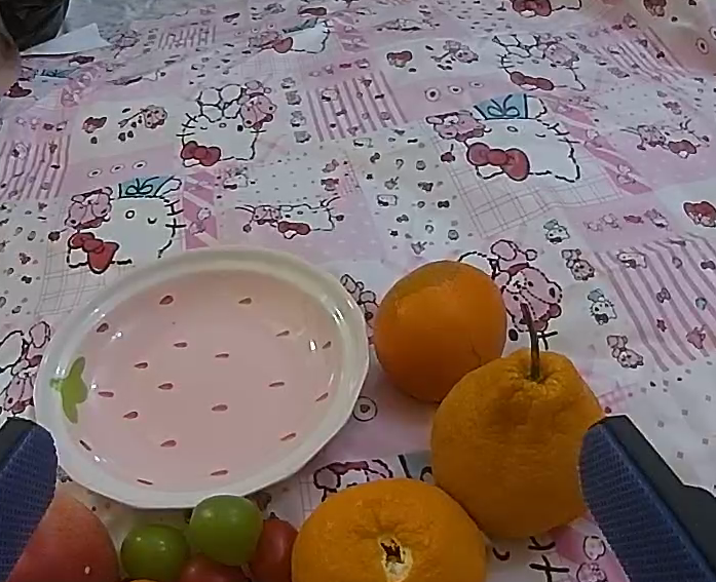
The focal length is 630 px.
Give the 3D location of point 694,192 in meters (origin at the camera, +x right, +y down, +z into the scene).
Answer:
(0.260, -0.071, 0.433)

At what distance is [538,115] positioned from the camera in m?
0.534

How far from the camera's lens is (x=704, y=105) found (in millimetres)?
524

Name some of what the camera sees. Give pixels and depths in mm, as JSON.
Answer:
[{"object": "pink strawberry-pattern bowl", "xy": [335, 373], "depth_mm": 359}, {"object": "red apple", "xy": [63, 573], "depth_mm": 231}, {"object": "knobbly stemmed citrus", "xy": [515, 450], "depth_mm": 245}]

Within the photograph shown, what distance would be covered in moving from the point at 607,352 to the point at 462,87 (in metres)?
0.331

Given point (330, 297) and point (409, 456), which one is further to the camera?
point (330, 297)

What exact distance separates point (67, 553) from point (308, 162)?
38.4 centimetres

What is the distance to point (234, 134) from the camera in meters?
0.591

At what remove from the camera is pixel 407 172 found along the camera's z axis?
0.503 m

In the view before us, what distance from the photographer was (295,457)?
0.306 meters

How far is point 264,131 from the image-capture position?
582 millimetres

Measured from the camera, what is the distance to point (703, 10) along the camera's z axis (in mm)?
576

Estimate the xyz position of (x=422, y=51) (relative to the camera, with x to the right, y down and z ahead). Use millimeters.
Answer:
(72, -254, 641)

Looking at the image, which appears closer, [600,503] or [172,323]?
[600,503]

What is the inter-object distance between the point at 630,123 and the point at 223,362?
0.398m

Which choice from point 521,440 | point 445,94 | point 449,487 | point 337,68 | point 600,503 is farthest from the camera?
point 337,68

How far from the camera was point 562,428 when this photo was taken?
9.52 inches

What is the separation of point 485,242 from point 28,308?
33.7 cm
